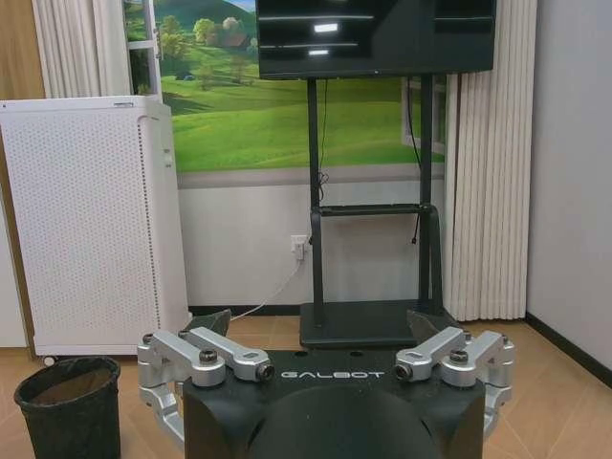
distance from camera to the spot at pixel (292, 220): 193cm.
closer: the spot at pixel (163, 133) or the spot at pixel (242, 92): The spot at pixel (163, 133).
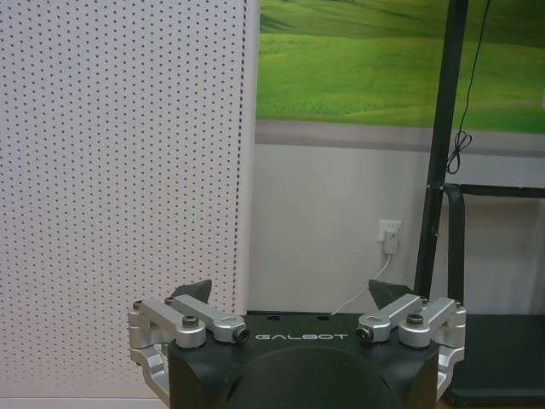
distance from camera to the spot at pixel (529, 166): 125cm.
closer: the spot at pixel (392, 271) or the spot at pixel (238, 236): The spot at pixel (238, 236).
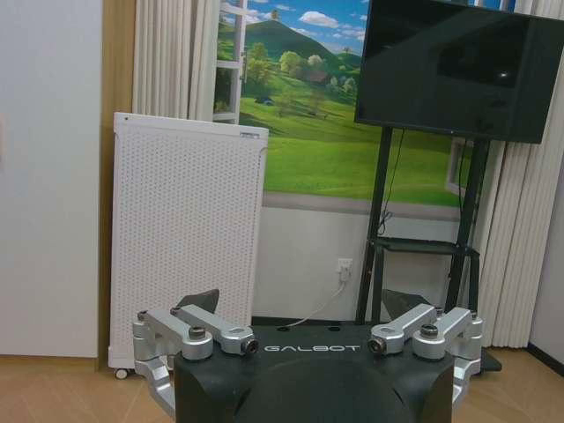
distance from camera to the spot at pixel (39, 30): 120cm.
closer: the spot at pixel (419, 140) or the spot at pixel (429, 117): The spot at pixel (429, 117).
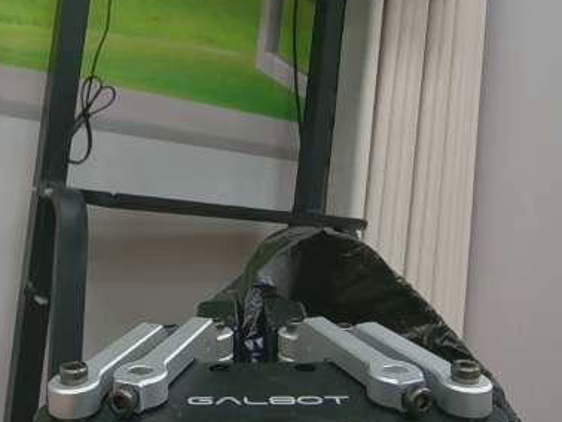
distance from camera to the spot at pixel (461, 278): 142cm.
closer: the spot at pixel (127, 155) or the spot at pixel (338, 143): The spot at pixel (127, 155).
